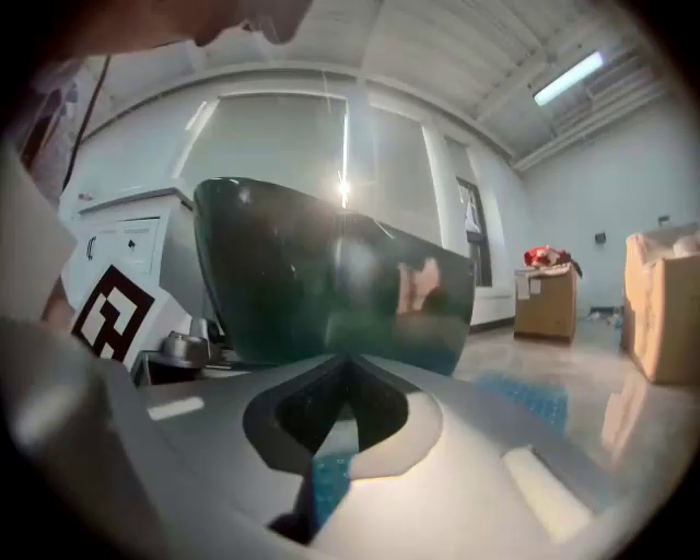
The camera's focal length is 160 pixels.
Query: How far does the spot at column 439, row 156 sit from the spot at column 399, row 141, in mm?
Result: 469 millimetres
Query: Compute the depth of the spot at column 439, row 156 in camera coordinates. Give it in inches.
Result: 57.9 inches
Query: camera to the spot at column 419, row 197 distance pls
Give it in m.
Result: 1.488 metres
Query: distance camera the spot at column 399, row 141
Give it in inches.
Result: 59.9 inches
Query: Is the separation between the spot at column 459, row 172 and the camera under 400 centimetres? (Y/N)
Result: Y
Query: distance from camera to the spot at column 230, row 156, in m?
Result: 0.984 metres
